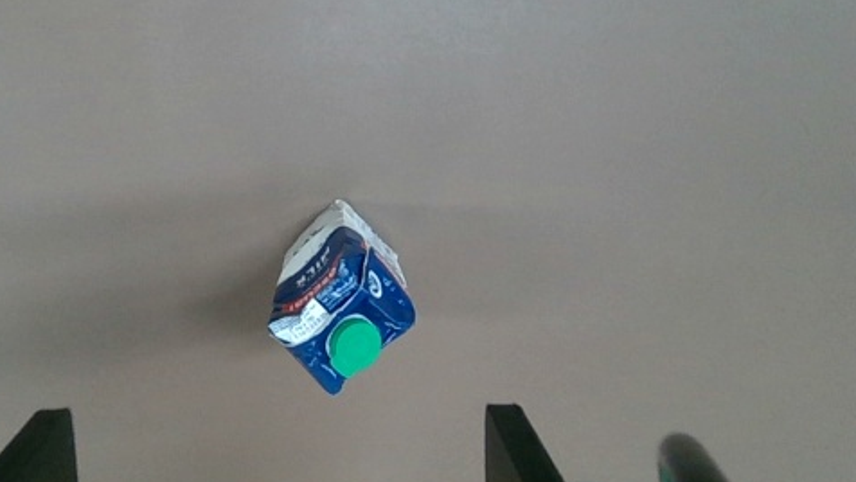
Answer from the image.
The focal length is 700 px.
1. Please estimate how far the milk at (347,321) lies ahead of the gripper tips along its pointing axis. (Unit: centimeters)
25.4 centimeters.
2. Is the arm lined up on the milk at (347,321), give or take 3 centimeters?
Nope.
